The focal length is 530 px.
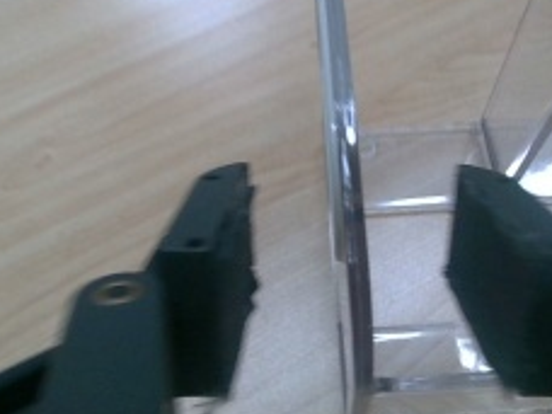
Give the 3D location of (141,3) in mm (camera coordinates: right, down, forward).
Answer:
(-81, -124, 330)

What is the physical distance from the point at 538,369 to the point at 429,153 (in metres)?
0.19

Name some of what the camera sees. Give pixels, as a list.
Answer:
- acrylic organiser (347, 180)

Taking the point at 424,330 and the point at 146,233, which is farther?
the point at 146,233

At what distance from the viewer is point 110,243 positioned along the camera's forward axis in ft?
0.81

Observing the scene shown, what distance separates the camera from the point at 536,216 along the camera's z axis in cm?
8.3

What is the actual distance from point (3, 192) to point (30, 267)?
0.154ft

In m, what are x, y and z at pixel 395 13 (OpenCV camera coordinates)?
(0.071, -0.114, 0.305)

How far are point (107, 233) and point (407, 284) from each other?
0.457 ft

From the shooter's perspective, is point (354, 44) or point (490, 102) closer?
point (490, 102)

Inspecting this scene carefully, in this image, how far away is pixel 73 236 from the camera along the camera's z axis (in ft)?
0.83

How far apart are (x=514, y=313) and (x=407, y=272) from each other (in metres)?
0.15

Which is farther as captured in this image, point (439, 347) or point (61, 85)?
point (61, 85)

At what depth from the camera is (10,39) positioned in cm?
32.5

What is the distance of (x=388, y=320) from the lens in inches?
8.46

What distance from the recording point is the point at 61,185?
267 millimetres

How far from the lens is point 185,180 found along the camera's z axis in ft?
0.86

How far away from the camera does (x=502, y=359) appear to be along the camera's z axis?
0.271 ft
